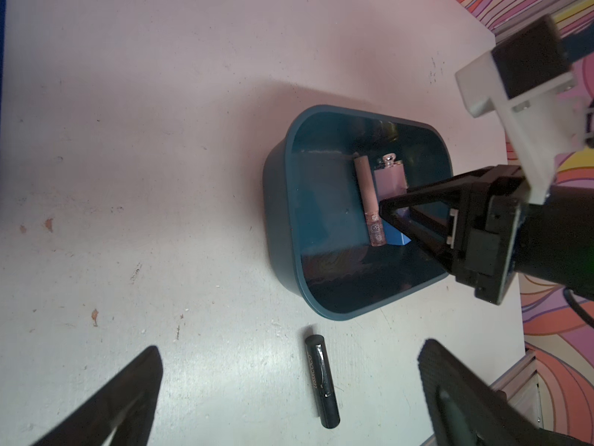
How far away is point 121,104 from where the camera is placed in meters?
0.175

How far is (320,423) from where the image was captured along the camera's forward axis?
26.1 cm

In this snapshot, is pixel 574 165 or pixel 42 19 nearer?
pixel 42 19

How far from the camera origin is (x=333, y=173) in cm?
28.9

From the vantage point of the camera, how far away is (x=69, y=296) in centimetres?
15.3

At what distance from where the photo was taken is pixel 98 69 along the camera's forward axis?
16.8cm

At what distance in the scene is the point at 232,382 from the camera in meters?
0.211

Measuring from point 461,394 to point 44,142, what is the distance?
9.49 inches

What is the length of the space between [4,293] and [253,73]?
241 mm

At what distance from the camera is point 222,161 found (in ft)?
0.711

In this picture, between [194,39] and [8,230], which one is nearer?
[8,230]

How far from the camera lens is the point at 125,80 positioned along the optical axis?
0.177 meters

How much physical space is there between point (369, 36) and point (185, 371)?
42.7cm

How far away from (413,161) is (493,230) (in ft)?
0.630

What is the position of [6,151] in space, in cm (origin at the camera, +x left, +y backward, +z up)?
(17.7, -13.9, 4.1)

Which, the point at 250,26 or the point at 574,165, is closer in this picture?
the point at 250,26

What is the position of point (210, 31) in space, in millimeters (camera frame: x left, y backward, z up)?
(78, -217, 162)

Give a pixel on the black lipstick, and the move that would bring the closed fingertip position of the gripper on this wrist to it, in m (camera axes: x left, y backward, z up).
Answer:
[322,386], offset (-0.030, -0.153, -0.101)
